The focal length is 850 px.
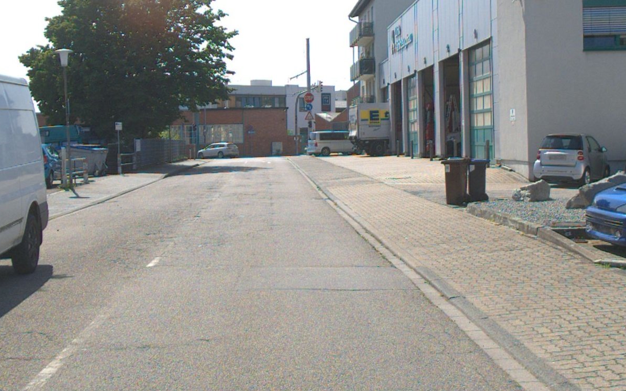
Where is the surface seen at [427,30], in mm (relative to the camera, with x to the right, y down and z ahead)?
(6145, -8474, 45193)

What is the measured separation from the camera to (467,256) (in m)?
10.7

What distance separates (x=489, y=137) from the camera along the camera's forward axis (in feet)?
105

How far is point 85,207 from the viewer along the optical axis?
21286 mm

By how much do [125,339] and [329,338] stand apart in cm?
160

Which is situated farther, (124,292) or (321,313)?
(124,292)

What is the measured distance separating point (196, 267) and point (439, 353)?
478 centimetres

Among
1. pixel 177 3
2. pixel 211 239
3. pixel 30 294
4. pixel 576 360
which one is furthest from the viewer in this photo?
pixel 177 3

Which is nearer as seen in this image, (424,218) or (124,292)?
(124,292)

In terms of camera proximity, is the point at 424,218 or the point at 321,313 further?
the point at 424,218

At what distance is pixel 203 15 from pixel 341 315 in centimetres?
4555

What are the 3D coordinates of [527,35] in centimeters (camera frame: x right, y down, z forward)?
(713, -509, 2808)

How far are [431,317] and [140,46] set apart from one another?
1744 inches

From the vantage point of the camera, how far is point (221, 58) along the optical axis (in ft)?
166

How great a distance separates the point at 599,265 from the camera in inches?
380

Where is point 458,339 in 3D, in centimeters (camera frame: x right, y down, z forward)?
(113, 107, 668)

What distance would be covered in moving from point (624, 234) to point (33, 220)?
713cm

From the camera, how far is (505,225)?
1316 cm

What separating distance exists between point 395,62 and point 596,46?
28.4 m

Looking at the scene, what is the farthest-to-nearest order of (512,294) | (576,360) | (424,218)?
(424,218), (512,294), (576,360)

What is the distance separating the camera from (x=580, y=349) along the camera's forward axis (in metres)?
6.21

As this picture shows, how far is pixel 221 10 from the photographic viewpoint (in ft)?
174

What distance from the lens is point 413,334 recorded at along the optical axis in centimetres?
679
